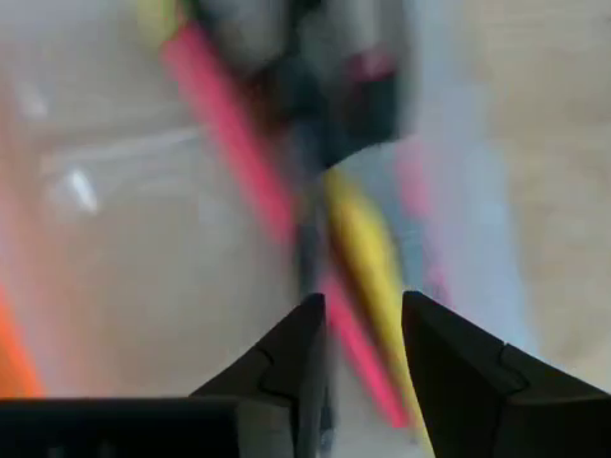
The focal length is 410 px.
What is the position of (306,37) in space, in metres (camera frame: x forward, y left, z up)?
(0.139, 0.000, 0.065)

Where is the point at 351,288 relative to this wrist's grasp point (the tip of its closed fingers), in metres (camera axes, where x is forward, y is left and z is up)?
(0.037, -0.002, -0.001)

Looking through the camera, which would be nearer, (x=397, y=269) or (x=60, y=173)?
(x=60, y=173)

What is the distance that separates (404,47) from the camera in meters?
0.162

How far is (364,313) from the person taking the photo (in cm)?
14.7

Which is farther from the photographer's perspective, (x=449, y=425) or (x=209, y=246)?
(x=209, y=246)

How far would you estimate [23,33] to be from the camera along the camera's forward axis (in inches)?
4.64

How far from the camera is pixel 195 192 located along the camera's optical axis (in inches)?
5.27

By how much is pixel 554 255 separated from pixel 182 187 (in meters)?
0.174

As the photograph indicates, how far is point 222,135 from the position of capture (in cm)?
13.3

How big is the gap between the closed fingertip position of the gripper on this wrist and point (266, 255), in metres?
0.045

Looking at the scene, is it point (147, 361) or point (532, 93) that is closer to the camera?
point (147, 361)

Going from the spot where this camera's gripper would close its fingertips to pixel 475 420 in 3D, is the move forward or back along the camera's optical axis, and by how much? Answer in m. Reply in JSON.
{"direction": "back", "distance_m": 0.043}

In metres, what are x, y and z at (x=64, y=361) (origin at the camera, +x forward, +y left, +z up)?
(0.120, 0.069, -0.038)

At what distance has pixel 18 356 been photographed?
0.382ft

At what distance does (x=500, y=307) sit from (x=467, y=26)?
0.409 feet

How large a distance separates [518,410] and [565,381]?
0.013 meters

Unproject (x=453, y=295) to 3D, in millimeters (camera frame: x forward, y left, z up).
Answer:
(171, -63, -28)

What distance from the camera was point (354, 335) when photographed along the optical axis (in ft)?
0.484

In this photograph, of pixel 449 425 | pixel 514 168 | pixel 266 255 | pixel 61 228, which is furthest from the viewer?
pixel 514 168

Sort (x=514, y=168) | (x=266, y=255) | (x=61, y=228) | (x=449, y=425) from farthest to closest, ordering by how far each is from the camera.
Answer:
1. (x=514, y=168)
2. (x=266, y=255)
3. (x=61, y=228)
4. (x=449, y=425)

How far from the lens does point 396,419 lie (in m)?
0.157

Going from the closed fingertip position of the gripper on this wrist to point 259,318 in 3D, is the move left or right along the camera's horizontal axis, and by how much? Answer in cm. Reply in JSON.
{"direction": "left", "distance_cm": 3.1}

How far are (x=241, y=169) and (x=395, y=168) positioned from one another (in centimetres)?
6.1

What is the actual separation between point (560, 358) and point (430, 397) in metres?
0.152

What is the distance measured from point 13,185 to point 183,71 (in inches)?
2.29

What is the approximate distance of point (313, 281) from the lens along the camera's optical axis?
0.143 meters
